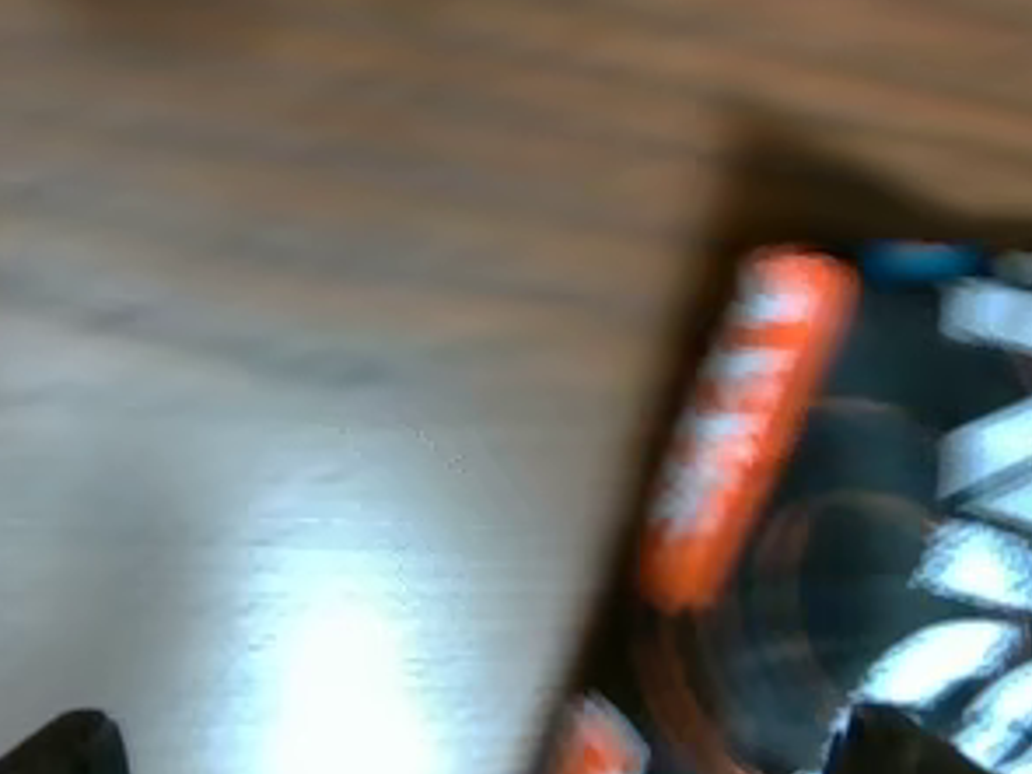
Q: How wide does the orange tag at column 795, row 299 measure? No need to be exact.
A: Roughly 2 centimetres
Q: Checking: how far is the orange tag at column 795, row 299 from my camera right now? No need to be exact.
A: Roughly 18 centimetres
